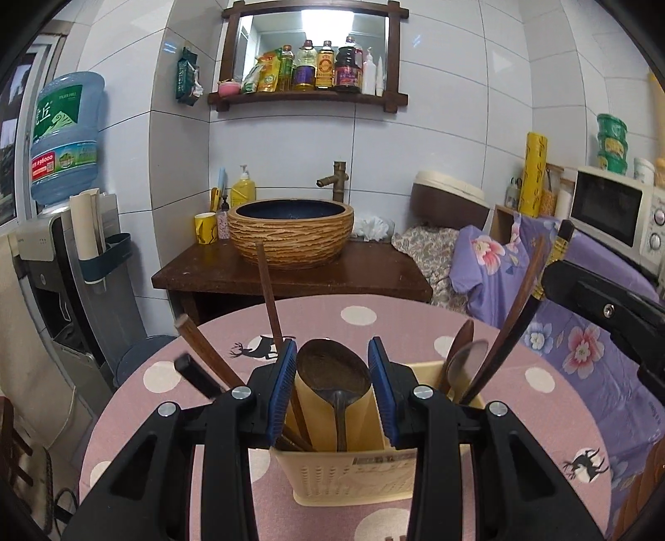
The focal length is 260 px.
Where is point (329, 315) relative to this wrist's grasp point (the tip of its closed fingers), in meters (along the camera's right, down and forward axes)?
(-0.006, 0.035, 0.367)

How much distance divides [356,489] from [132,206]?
84.1 centimetres

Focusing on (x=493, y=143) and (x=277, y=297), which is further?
(x=493, y=143)

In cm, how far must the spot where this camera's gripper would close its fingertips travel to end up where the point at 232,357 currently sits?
30.5

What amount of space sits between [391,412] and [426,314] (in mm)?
478

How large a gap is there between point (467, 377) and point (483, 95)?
1.202m

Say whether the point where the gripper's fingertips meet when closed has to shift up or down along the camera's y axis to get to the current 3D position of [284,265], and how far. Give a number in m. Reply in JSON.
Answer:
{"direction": "up", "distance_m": 0.071}

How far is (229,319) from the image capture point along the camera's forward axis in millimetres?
463

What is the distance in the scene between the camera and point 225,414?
0.210ft

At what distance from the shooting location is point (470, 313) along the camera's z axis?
61.1cm

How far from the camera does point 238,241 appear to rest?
2.112 ft

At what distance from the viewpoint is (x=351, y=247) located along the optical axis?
86.5 cm

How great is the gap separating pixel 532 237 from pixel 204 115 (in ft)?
4.421

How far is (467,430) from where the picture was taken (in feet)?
0.199

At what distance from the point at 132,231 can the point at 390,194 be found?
95.1 cm

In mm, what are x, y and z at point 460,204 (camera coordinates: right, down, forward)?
(421, -247, 741)

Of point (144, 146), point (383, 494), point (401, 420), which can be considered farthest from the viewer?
point (144, 146)

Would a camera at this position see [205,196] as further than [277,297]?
Yes

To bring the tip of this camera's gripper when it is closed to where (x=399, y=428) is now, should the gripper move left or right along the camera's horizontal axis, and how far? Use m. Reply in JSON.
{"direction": "right", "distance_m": 0.020}

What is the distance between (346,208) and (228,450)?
75.1cm

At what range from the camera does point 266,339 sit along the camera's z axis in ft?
1.384

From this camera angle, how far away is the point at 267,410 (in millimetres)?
72

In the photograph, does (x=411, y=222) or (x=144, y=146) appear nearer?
(x=144, y=146)

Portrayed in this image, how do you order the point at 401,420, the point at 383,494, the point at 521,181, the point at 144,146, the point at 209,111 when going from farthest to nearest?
the point at 521,181 → the point at 209,111 → the point at 144,146 → the point at 383,494 → the point at 401,420

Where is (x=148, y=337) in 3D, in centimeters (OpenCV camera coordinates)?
(-65.2, 20.5, 70.9)

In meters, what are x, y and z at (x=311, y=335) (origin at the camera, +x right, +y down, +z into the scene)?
(-0.037, 0.098, 0.440)

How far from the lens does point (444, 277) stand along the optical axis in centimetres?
65.4
